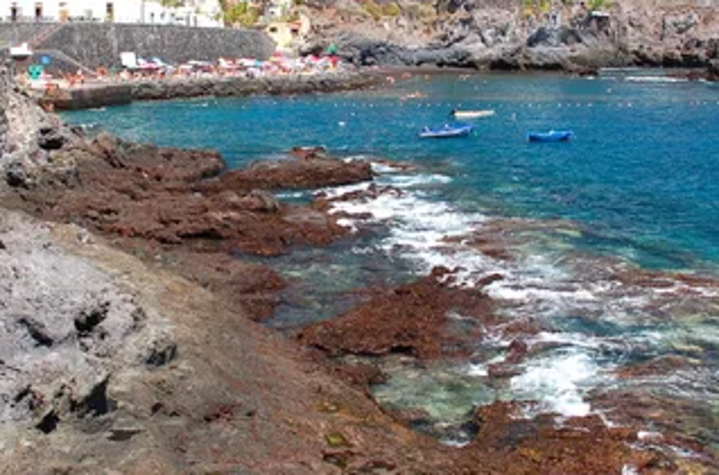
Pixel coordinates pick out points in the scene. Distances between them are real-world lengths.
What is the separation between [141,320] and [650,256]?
17738mm

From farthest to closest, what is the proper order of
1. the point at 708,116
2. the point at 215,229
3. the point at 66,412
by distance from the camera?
the point at 708,116 → the point at 215,229 → the point at 66,412

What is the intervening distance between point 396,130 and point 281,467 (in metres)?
52.1

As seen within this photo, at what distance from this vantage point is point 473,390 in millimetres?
20439

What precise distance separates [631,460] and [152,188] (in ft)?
83.4

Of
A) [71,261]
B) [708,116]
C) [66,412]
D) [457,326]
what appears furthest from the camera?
[708,116]

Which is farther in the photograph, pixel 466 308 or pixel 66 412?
pixel 466 308

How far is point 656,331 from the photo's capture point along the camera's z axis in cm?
2395

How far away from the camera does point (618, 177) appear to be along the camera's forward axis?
47712 mm

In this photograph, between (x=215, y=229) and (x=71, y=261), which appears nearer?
(x=71, y=261)

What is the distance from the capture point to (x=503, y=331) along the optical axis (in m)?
23.8

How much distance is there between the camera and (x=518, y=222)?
35856mm

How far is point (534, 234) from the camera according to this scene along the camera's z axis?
3403cm

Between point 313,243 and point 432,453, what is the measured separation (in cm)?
1615

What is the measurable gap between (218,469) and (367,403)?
15.2 feet

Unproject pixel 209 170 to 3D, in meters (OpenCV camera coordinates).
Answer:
(-6.29, -2.80, 45.31)

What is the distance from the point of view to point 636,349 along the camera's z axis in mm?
22690

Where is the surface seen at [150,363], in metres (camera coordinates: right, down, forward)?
(-3.35, 2.00, 17.61)

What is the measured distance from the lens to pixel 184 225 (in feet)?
107

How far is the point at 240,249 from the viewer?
31.3m

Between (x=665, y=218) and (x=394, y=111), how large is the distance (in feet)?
133

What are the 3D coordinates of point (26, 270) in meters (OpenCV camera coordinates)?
(-5.23, 0.51, 17.12)

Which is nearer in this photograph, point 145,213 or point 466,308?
point 466,308
